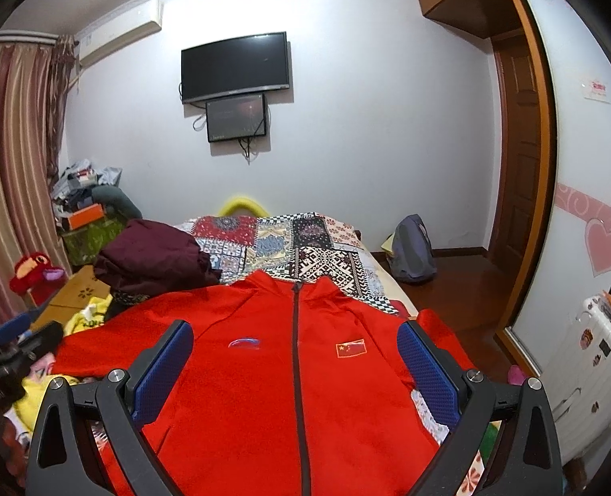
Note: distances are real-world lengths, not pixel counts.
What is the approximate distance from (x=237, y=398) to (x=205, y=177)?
1476 mm

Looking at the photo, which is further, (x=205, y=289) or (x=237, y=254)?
(x=237, y=254)

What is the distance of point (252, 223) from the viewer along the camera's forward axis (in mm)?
935

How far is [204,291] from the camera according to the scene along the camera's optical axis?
1.574 feet

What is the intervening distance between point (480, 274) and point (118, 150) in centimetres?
287.8

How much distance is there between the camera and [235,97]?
1234mm

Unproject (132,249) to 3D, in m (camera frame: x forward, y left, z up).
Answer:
(0.427, 0.364, -0.002)

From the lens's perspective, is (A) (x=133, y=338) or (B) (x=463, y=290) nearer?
(A) (x=133, y=338)

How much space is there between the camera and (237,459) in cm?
18.5

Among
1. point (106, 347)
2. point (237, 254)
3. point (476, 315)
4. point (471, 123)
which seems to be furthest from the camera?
point (471, 123)

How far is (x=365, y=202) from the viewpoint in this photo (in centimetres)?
161.4

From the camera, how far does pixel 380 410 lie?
0.270 m

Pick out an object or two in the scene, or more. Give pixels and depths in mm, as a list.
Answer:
- red zip-up jacket (301, 374): 341 mm
- dark maroon garment (152, 258): 428 mm
- patchwork bedspread (293, 242): 837 mm
- backpack (413, 250): 1498 mm

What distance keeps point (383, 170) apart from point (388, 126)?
12.07 inches

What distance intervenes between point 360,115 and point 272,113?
0.551 m

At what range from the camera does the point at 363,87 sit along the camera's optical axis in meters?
1.297

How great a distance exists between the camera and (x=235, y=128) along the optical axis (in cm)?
131.2

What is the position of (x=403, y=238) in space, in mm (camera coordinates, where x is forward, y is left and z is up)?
(1559, -658, 63)
